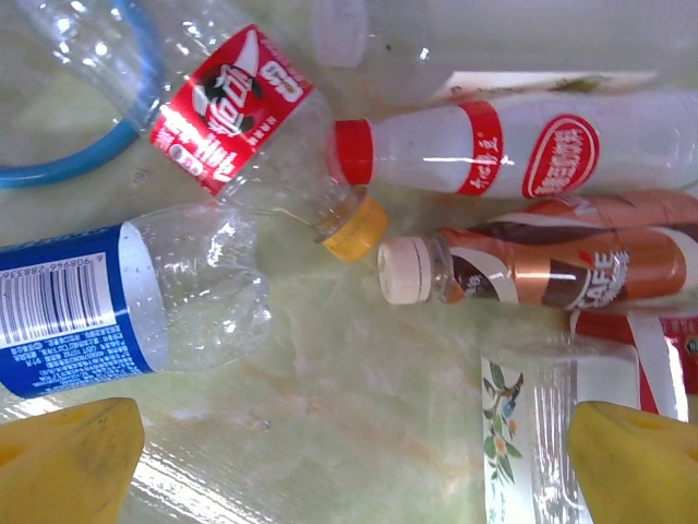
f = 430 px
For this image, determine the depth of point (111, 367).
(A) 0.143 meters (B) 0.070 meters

A

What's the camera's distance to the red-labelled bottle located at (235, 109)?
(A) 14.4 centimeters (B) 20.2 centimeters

A

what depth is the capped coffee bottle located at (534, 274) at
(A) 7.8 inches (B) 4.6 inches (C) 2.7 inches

A

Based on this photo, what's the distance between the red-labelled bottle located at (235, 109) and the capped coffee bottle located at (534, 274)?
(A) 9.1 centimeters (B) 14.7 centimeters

B

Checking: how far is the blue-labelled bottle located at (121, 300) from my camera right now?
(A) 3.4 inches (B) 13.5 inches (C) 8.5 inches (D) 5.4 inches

D

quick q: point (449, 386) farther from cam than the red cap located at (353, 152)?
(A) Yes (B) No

A

